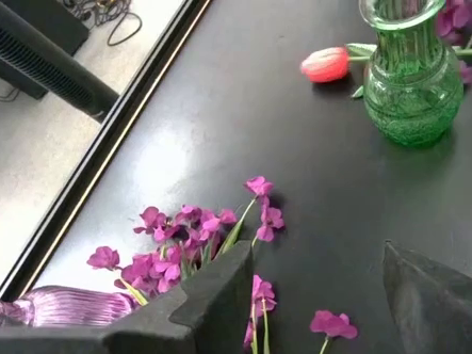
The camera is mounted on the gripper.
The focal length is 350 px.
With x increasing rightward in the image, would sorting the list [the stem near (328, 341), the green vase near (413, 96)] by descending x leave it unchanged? no
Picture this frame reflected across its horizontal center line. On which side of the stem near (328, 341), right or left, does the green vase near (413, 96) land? right
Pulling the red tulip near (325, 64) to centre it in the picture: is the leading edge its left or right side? left
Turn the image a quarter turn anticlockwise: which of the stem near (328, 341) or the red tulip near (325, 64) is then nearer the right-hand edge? the stem
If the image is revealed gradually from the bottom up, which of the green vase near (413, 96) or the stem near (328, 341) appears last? the green vase
